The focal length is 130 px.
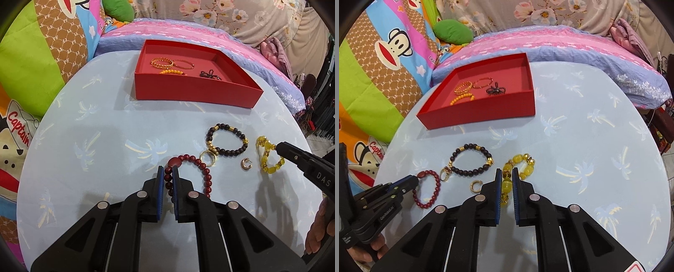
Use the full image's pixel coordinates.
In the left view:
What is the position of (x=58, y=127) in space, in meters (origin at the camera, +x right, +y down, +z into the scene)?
(-0.174, -0.014, 0.150)

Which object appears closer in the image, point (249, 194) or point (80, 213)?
point (80, 213)

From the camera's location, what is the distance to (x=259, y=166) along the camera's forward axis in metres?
0.156

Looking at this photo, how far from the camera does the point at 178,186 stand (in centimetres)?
8.8

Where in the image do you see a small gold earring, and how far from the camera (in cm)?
[246, 164], 15.5 cm

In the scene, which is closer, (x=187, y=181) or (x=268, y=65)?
(x=187, y=181)

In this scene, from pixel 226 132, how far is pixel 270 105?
22.1cm

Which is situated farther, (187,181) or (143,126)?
(143,126)

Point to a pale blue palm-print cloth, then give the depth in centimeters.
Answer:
[105,129], 16.1 centimeters

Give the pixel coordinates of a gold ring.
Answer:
[208,157]

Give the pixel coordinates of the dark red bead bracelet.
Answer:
[201,167]

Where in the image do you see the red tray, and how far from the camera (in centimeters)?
(188, 90), 19.1 centimeters

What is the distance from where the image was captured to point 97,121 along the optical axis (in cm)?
16.8

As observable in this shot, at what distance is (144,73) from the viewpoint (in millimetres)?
161

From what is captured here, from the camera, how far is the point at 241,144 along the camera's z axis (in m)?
0.175

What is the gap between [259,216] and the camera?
111 mm

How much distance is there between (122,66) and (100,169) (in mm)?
253

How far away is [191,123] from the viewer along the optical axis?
0.608 feet

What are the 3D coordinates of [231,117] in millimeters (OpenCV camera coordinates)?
(112, -33, 205)

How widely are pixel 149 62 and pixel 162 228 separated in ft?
1.121

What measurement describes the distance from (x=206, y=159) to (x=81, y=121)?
0.616ft

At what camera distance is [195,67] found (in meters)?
0.305
